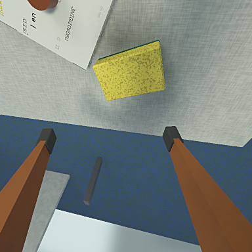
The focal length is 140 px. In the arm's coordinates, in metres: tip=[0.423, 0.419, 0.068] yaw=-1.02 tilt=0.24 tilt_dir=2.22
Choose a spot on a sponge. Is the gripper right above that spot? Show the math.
Sponge: pixel (131, 71)
Where the gripper would land: (125, 79)
Error right in the picture: about 0.008 m
Error up in the picture: about 0.011 m
Picture right, in the arm's axes = (cos(yaw), sin(yaw)) = (cos(-1.02), sin(-1.02)) = (0.523, -0.852)
Picture up, in the arm's axes = (-sin(yaw), cos(yaw)) = (0.852, 0.523)
Move = error right * picture right + error up * picture up = 0.008 * (0.523, -0.852) + 0.011 * (0.852, 0.523) = (0.014, -0.001) m
Target = tip + move = (0.423, 0.419) + (0.014, -0.001) = (0.437, 0.418) m
Length of the move = sqrt(0.014^2 + (-0.001)^2) = 0.014 m
Lined up (within 0.02 m)? 0.014 < 0.02, so yes
